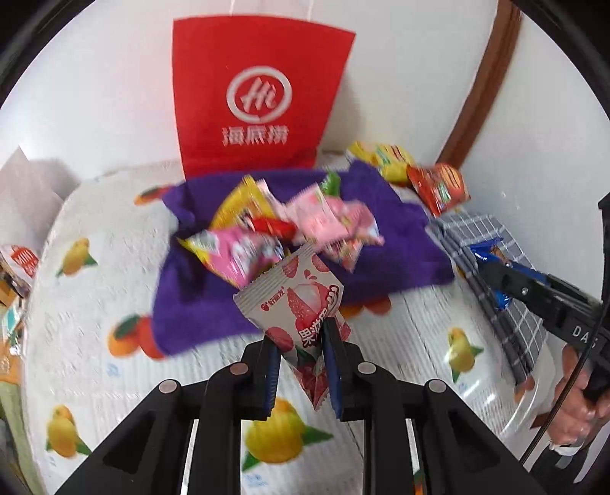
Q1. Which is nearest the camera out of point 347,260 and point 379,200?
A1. point 347,260

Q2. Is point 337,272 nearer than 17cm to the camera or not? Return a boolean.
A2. false

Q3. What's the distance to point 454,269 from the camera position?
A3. approximately 32.5cm

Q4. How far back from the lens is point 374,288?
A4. approximately 24.7cm

